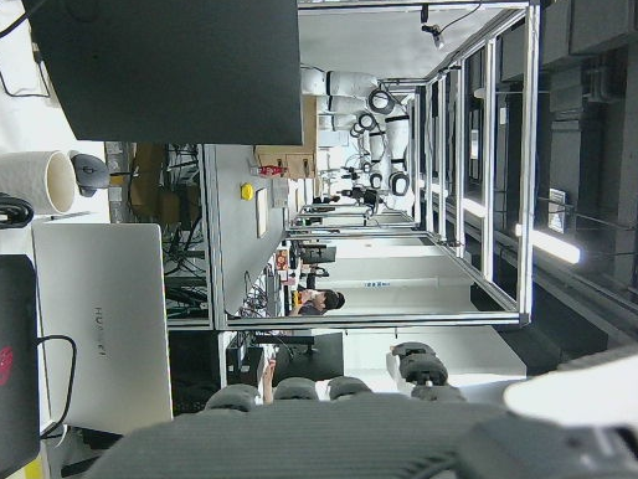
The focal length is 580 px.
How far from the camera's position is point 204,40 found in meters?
0.693

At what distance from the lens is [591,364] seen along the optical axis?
0.174 metres

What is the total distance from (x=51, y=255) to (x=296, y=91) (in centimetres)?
42.9

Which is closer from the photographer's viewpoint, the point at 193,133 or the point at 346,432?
the point at 346,432

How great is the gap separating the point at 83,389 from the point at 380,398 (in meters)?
0.891

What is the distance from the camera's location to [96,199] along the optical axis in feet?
3.150

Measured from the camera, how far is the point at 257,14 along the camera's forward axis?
2.187ft

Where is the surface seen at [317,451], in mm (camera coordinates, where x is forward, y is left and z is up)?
(88, 0, -33)

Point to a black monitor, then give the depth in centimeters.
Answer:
[160, 40], 69.6 centimeters

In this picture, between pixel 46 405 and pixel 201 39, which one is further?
pixel 46 405

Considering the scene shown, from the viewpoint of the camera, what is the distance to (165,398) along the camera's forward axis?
85.3 centimetres

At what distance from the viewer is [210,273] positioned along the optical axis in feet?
5.916

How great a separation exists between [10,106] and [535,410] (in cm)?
81.8

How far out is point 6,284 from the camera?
0.700 meters

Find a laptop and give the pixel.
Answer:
[99, 325]

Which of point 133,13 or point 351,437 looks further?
point 133,13

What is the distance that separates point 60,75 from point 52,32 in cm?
6.2

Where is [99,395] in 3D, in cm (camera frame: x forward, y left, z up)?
(87.8, 33.8, -24.1)

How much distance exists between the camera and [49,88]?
33.65 inches
